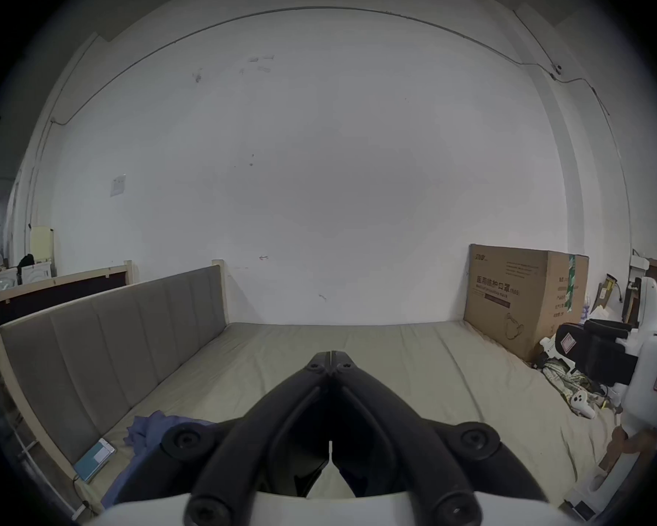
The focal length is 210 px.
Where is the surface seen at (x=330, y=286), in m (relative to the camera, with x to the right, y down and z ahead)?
(0.013, 0.133, 1.165)

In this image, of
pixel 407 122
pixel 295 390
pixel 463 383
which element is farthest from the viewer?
pixel 407 122

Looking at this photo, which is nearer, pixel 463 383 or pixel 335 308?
pixel 463 383

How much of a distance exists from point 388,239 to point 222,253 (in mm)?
967

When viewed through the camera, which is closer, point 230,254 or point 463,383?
point 463,383

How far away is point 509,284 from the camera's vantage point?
789 mm

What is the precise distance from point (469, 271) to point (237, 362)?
1386 millimetres

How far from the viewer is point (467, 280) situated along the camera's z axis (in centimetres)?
116.0

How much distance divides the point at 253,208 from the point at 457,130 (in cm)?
139.9

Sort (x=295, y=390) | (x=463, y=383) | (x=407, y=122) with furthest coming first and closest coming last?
(x=407, y=122) → (x=463, y=383) → (x=295, y=390)

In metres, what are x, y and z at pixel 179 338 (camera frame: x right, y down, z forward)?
(-0.602, 0.298, 0.671)

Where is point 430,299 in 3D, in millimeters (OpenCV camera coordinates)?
(621, 217, 1170)

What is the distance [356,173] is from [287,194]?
1.326 feet

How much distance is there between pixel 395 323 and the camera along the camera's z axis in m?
1.183

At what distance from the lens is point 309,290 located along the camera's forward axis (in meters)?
1.168

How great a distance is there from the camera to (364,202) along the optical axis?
1118mm

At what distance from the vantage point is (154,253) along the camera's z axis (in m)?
1.138

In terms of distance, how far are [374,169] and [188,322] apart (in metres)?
1.212

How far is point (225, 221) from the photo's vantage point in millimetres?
1128

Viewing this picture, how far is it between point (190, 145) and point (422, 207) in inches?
60.77

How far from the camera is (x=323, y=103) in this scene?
3.456ft

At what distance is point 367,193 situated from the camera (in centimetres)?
111.1
